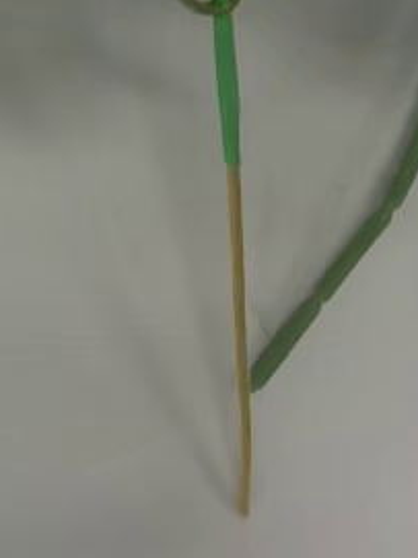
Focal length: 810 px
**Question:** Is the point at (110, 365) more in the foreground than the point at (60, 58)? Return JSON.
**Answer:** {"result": false}

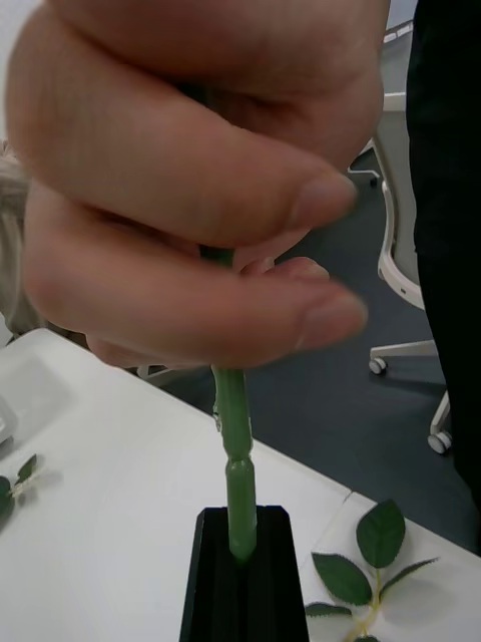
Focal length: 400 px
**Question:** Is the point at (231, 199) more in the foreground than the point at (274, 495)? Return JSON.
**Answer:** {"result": true}

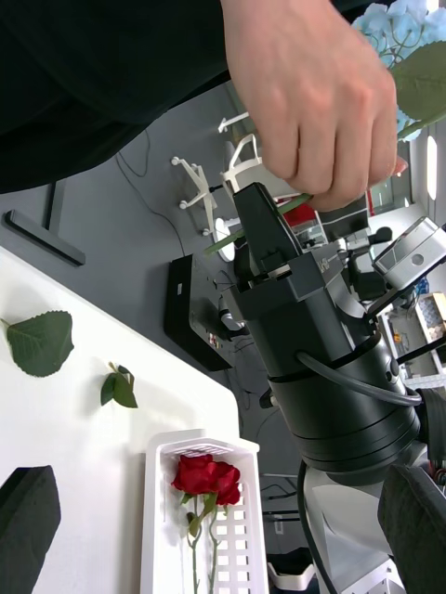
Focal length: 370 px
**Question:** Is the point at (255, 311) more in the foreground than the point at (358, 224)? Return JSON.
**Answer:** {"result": true}

